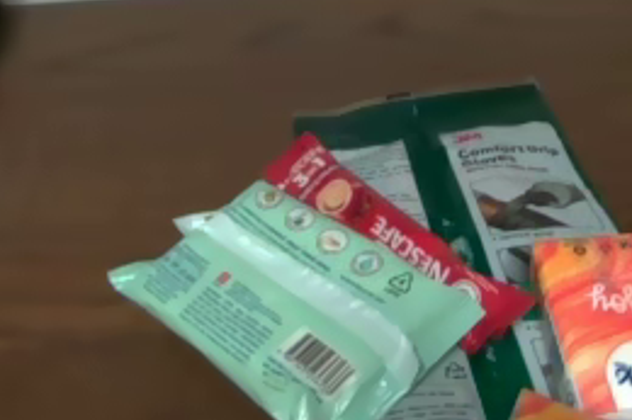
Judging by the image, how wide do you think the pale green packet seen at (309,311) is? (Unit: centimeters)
Approximately 7.4 centimeters.
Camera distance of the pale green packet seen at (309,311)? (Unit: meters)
Approximately 0.293 meters.
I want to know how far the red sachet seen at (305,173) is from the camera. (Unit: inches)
Approximately 15.0 inches.
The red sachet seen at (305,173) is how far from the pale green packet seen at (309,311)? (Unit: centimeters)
Approximately 9.9 centimeters.
